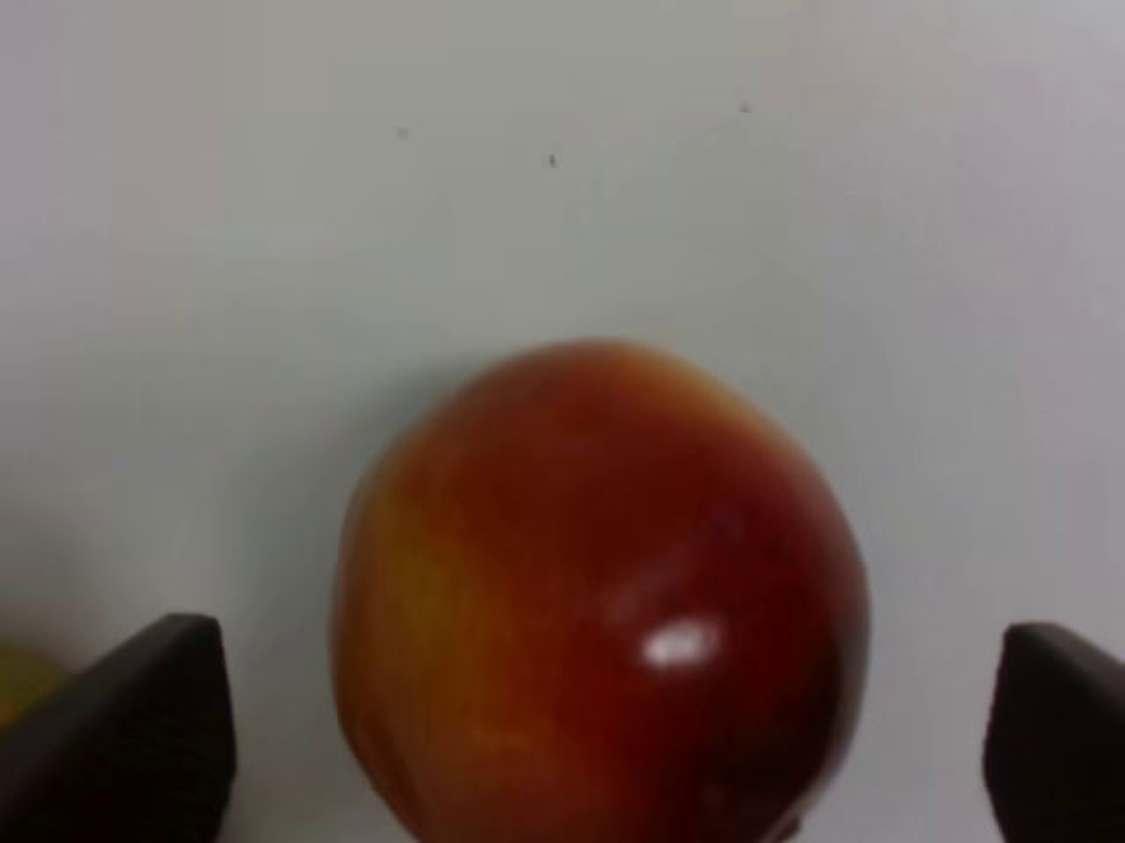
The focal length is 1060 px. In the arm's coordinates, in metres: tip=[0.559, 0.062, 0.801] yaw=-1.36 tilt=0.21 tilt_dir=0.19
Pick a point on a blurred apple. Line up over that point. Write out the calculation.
Blurred apple: pixel (598, 599)
Going straight down, the gripper lands at: (600, 687)
Error right in the picture ≈ -0.001 m
Error up in the picture ≈ 0.016 m
Picture right, in the arm's axes = (cos(yaw), sin(yaw)) = (cos(-1.36), sin(-1.36)) = (0.209, -0.978)
Picture up, in the arm's axes = (-sin(yaw), cos(yaw)) = (0.978, 0.209)
Move = error right · picture right + error up · picture up = -0.001 · (0.209, -0.978) + 0.016 · (0.978, 0.209) = (0.015, 0.004) m
Target = tip + move = (0.559, 0.062) + (0.015, 0.004) = (0.574, 0.066) m
Length of the move = √(0.015² + 0.004²) = 0.016 m
Lined up before the move (within 0.02 m)? 0.016 < 0.02, so yes
